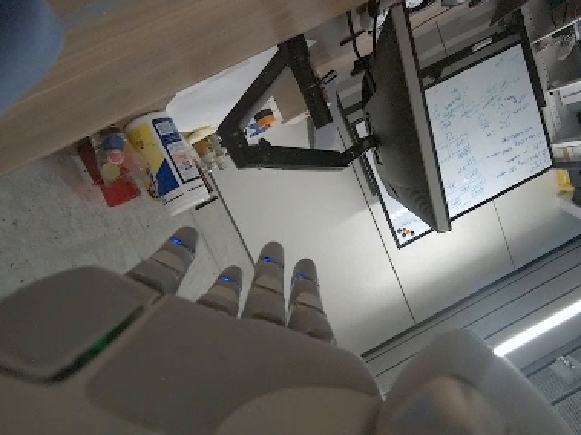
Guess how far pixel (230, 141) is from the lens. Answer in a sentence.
In camera coordinates, pixel (230, 141) has a depth of 0.76m.
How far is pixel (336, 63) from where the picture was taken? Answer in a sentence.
The z-distance from the camera to pixel (336, 63) is 1.06m.
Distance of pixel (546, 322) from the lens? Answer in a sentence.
Relative to the camera, pixel (546, 322) sits at a depth of 1.61m.
